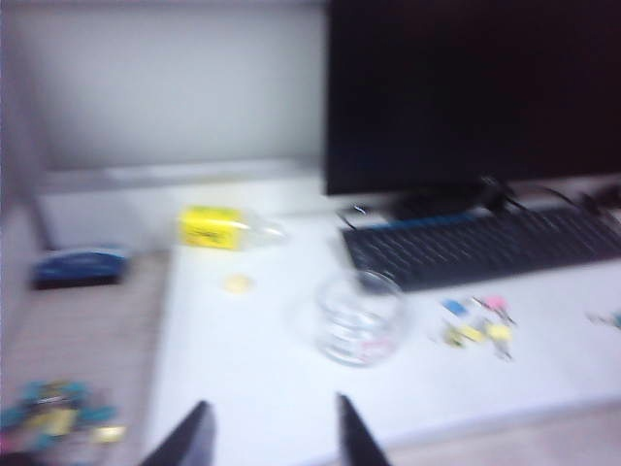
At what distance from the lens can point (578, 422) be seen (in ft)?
1.592

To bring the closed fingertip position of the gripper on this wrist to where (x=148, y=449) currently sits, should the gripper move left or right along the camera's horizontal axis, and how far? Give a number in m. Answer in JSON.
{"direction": "left", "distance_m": 0.148}

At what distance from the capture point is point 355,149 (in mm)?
659

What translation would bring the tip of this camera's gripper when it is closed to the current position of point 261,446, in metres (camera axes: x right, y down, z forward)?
(-0.045, 0.162, 0.322)

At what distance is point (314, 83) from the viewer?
70.9cm

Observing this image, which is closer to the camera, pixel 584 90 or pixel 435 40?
pixel 435 40

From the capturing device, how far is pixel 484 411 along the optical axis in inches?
17.93

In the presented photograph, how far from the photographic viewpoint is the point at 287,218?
79.0 cm

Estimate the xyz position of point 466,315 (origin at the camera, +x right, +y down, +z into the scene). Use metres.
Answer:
(0.193, 0.106, 0.578)

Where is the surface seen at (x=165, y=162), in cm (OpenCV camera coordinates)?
(-25.4, -11.9, 73.2)

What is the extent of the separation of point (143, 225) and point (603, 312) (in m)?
0.712

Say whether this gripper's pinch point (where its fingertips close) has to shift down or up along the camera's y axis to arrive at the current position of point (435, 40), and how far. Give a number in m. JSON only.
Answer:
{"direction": "up", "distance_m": 0.299}

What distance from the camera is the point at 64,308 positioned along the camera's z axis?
66.0cm

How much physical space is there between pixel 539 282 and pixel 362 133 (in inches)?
13.27

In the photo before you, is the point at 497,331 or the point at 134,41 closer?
the point at 497,331

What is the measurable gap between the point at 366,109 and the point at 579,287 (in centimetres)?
39.7

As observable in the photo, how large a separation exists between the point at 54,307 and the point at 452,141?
2.134 feet

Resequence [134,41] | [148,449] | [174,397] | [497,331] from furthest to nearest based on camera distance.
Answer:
1. [134,41]
2. [497,331]
3. [174,397]
4. [148,449]

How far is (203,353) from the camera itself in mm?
514

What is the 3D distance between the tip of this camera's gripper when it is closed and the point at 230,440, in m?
0.371

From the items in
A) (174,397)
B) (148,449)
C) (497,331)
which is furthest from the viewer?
(497,331)

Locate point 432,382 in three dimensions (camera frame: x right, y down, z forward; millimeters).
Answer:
(125, 162, 485)

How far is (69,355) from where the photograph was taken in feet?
1.905

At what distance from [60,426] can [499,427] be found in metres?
0.469

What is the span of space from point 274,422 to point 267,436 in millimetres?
16

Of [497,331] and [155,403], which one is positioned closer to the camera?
[155,403]

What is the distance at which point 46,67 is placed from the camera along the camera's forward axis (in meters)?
0.629
